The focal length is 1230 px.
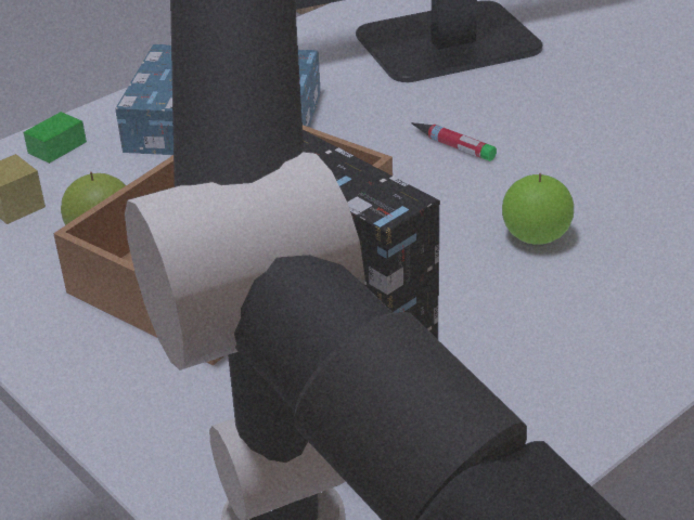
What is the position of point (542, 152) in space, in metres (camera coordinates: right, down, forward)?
(0.230, -0.127, 1.442)

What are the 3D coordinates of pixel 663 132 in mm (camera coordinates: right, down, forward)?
(378, -152, 1468)

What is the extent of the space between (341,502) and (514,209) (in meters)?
0.417

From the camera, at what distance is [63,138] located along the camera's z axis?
1.463m

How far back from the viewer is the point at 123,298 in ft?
3.927

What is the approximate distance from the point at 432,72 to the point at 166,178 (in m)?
0.438

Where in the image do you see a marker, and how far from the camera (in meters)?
(458, 141), 1.442 meters

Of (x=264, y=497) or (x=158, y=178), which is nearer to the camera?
(x=264, y=497)

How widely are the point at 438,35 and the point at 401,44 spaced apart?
55mm

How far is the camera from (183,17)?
0.544 m

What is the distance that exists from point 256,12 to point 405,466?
21.2 centimetres

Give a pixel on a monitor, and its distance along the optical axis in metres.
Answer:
(445, 39), 1.633 metres

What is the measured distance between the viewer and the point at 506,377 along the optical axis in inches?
44.62

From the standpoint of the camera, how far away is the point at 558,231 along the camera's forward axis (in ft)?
4.151

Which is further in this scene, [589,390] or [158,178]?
[158,178]

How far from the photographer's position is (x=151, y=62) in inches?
60.09

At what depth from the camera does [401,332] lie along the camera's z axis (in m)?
0.479

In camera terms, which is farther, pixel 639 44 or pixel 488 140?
pixel 639 44

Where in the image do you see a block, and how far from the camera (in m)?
[54, 137], 1.451 m

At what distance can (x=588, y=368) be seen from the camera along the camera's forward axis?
113.9 cm
